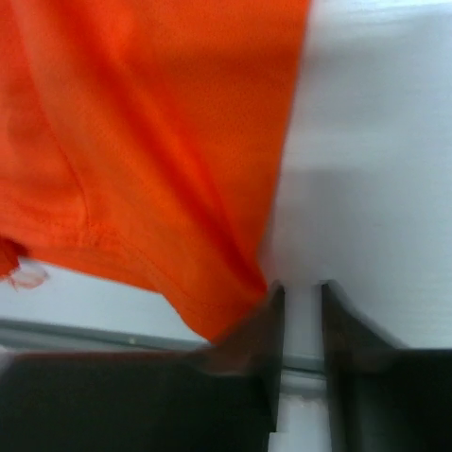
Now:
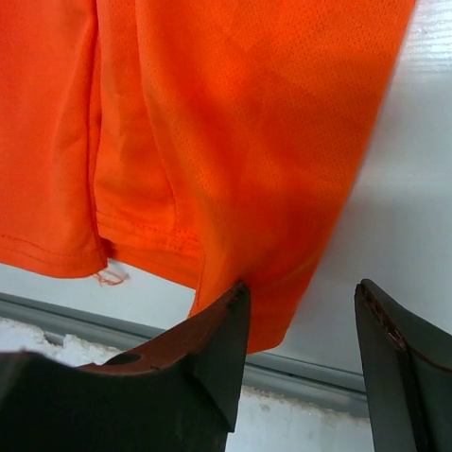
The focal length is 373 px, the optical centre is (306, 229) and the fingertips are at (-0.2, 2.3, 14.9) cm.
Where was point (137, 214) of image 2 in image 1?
[40, 208]
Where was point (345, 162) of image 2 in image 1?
[270, 127]
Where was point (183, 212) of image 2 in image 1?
[95, 203]
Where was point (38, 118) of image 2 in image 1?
out of view
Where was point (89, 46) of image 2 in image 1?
out of view
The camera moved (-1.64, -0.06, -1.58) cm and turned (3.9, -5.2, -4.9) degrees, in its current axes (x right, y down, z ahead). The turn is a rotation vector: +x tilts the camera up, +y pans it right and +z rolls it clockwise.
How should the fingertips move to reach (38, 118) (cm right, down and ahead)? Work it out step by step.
Same point in image 1: out of view, so can't triangulate
Depth by eye ≈ 19.6 cm
Right of the camera ≈ -14.3 cm
Down from the camera ≈ -5.9 cm
Offset = (right, down, depth) - fingertips = (-14.3, -5.9, 19.6) - (-0.2, 2.3, 14.9) = (-14.1, -8.2, 4.7) cm
Between the fingers? no
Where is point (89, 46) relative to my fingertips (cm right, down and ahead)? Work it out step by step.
Same point in image 1: out of view, so can't triangulate
Depth by eye ≈ 17.1 cm
Right of the camera ≈ -10.1 cm
Down from the camera ≈ -8.5 cm
Offset = (right, down, depth) - fingertips = (-10.1, -8.5, 17.1) - (-0.2, 2.3, 14.9) = (-9.9, -10.8, 2.2) cm
Between the fingers? no
